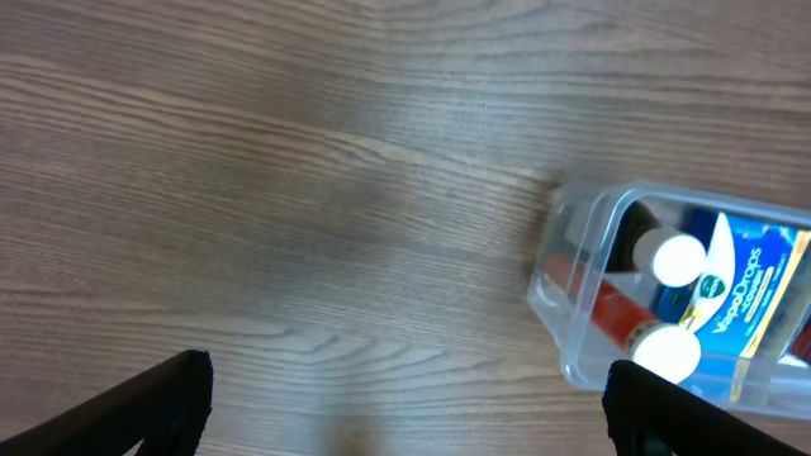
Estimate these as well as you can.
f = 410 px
In which direction and by how much should the end effector translate sideways to align with the container at <781, 381> (mm)? -> 313 mm to the right
How far should the fingers shift up or down, in the wrist frame, to be in line with the container at <781, 381> (mm)? -> 193 mm down
